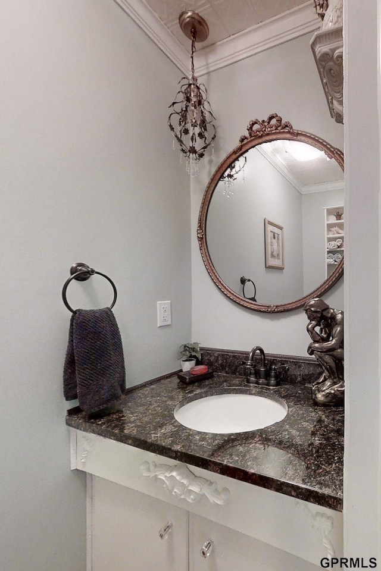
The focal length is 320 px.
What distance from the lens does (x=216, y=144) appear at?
155 cm

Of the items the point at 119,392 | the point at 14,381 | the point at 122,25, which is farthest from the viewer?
the point at 122,25

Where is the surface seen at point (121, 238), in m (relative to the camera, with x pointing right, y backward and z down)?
(-0.26, -1.21, -0.18)

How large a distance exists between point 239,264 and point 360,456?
1.05m

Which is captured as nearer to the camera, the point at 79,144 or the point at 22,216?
the point at 22,216

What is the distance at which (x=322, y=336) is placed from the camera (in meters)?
1.10

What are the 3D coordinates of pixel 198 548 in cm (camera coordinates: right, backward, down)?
(2, -81, 67)

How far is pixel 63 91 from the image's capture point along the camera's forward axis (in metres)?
1.01

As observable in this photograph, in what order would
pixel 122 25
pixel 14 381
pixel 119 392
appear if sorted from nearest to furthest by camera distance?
1. pixel 14 381
2. pixel 119 392
3. pixel 122 25

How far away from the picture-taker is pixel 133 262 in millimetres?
1266

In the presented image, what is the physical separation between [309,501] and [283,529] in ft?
0.36

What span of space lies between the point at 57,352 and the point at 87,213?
47cm

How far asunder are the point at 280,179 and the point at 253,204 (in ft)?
0.50

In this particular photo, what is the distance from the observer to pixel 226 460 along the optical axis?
72cm

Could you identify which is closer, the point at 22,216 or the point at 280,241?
the point at 22,216

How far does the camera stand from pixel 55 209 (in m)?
0.98

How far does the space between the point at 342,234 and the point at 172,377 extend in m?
0.93

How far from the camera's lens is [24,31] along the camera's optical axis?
0.90 metres

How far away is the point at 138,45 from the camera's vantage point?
1.32 m

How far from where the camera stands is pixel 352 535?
0.49m

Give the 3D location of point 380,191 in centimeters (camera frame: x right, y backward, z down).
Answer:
(27, -45, -13)

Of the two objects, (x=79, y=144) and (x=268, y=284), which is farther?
(x=268, y=284)

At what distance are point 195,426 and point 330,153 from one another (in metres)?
1.18
